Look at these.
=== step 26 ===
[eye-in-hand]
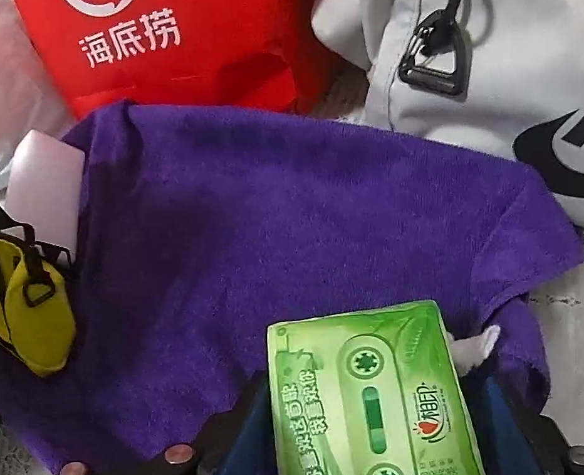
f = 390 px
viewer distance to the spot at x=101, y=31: 22.1 cm
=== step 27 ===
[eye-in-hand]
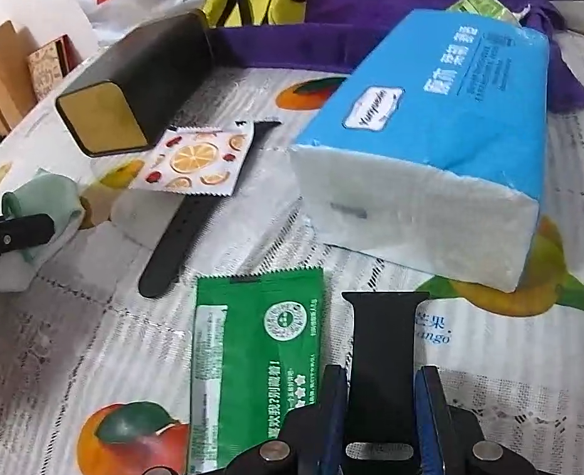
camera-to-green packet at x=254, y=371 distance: 13.6 cm
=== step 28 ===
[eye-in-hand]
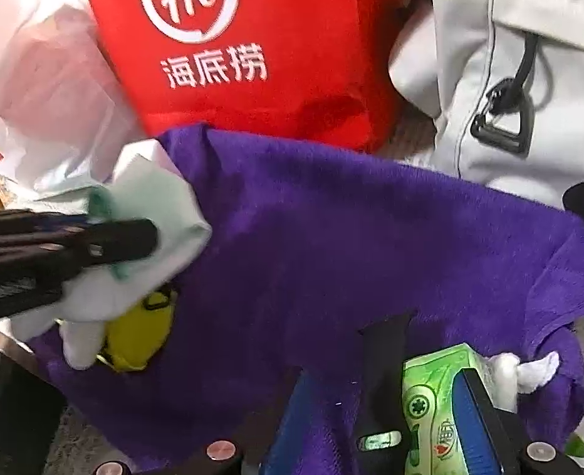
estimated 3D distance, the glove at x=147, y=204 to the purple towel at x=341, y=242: 11.8 cm
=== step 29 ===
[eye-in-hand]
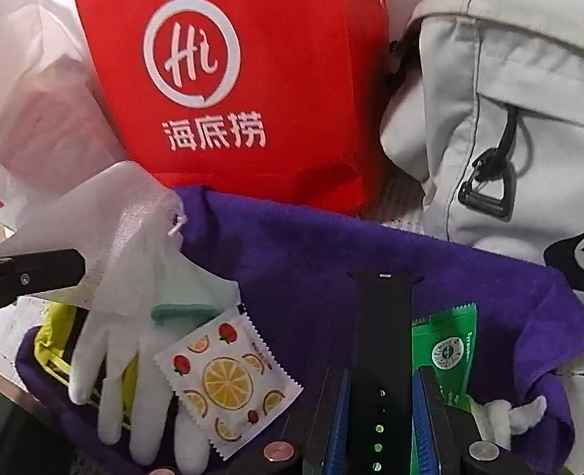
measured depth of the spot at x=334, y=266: 27.0 cm
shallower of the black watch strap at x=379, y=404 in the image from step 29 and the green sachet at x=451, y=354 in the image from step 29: the black watch strap
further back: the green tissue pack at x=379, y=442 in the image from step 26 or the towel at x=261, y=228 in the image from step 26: the towel
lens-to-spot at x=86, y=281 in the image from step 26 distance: 21.1 cm
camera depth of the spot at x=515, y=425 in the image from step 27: 10.3 cm
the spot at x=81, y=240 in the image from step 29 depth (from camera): 18.7 cm
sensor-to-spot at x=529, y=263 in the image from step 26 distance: 12.9 cm
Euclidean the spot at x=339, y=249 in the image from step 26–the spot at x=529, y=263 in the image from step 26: 9.0 cm
